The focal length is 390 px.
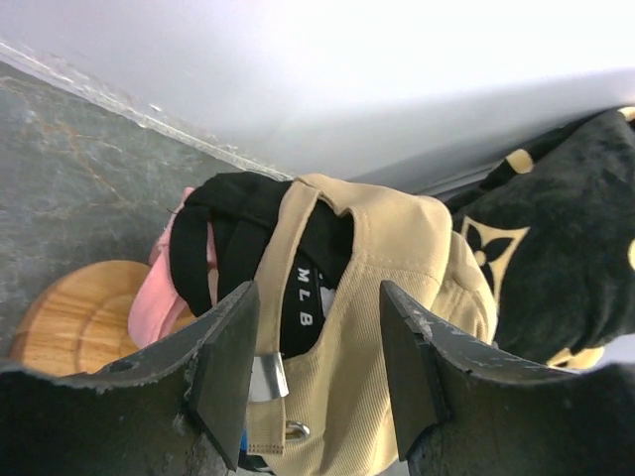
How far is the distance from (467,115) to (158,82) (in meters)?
0.422

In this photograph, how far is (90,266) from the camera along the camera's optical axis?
0.308 meters

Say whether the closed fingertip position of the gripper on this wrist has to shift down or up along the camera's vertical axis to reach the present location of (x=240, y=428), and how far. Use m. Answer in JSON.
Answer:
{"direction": "down", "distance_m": 0.036}

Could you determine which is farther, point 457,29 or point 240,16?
point 457,29

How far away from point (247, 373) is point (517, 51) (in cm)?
47.1

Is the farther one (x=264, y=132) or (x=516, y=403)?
(x=264, y=132)

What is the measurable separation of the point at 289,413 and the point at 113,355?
0.192 metres

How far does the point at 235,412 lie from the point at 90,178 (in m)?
0.318

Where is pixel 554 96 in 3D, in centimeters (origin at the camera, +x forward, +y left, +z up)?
(56.6, -34.1, 20.8)

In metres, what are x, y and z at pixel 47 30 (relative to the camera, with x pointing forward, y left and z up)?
(0.293, 0.211, 0.158)

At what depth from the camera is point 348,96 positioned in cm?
45.2

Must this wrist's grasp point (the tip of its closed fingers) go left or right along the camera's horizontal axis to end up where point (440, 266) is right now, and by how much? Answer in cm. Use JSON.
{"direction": "right", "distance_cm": 6.0}

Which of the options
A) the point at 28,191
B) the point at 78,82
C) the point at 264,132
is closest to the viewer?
the point at 28,191

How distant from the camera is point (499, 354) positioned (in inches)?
3.06

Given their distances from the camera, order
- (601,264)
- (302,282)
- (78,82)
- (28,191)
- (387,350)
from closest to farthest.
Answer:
(387,350) → (302,282) → (28,191) → (78,82) → (601,264)

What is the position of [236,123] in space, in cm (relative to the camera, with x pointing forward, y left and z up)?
(45.6, 10.3, 13.5)

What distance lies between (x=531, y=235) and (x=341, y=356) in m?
0.504

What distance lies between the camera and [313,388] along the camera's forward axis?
168 mm

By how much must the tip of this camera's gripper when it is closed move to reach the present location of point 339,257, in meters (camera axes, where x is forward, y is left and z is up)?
(0.040, -0.010, 0.009)

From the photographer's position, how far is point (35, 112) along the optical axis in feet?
1.039

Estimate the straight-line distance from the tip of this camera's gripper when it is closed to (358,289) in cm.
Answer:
3.4

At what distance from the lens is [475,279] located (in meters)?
0.212

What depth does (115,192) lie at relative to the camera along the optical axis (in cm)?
36.2

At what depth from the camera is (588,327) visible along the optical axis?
1.884 feet

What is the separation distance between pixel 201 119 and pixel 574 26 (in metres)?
0.420

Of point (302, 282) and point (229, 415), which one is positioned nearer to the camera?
point (229, 415)

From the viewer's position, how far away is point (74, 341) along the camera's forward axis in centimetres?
27.4
